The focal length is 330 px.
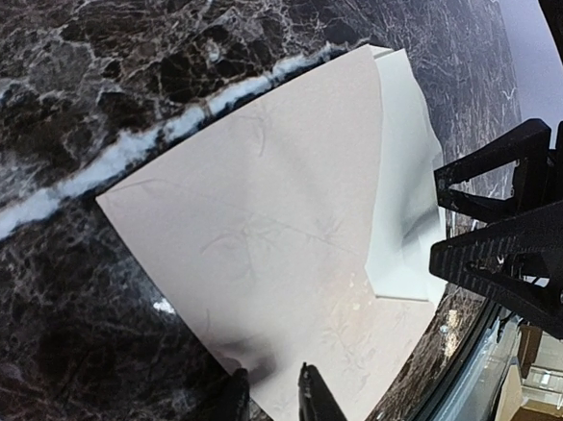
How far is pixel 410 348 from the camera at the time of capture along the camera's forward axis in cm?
17.4

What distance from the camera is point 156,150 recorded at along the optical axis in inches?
2.93

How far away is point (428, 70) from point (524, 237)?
4.94 inches

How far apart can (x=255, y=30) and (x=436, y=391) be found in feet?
0.942

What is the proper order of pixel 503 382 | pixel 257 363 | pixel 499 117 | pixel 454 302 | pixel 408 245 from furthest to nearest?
pixel 503 382
pixel 499 117
pixel 454 302
pixel 408 245
pixel 257 363

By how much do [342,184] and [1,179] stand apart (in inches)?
4.14

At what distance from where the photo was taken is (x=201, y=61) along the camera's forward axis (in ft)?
0.264

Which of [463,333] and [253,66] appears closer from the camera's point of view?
[253,66]

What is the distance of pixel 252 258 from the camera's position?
0.095m

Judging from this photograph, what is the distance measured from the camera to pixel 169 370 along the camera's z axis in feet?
0.258

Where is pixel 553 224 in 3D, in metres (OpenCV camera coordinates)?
(0.097, 0.005, 0.090)

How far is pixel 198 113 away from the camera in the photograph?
81 mm

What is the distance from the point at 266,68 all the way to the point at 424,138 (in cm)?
11.0

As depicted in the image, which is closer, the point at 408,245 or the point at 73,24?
the point at 73,24

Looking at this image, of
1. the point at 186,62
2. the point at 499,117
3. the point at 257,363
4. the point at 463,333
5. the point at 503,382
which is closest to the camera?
the point at 186,62

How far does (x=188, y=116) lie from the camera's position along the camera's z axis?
0.260 ft

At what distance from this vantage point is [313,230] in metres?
0.111

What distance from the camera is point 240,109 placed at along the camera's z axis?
9.0 centimetres

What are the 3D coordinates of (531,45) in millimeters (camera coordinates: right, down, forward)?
(504, -324, 471)

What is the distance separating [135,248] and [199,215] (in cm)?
1.9

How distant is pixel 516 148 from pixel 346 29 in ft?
0.337

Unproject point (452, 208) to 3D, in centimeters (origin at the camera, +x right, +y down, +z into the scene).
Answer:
(9.5, -0.1, 16.7)

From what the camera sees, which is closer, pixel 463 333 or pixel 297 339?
pixel 297 339
